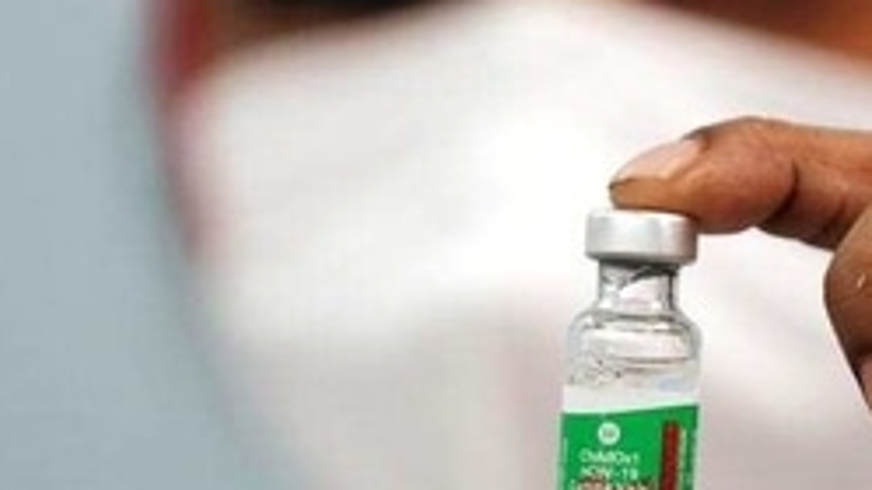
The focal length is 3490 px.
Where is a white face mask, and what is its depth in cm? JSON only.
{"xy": [478, 302], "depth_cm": 54.7}
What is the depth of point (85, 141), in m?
0.57
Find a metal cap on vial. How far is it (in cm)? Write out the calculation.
Pixel: (642, 236)
Endpoints: (586, 232), (695, 243)
Size in pixels = √((695 − 586)² + (243 − 232)²) = 110 px
True size ≈ 1.3 cm
Depth = focal length × true size ÷ size in pixels = 3490 × 1.3 ÷ 110 = 41.2 cm
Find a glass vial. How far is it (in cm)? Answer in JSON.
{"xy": [628, 442], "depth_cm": 40.4}
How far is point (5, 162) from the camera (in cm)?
56.9
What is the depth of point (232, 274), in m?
0.57
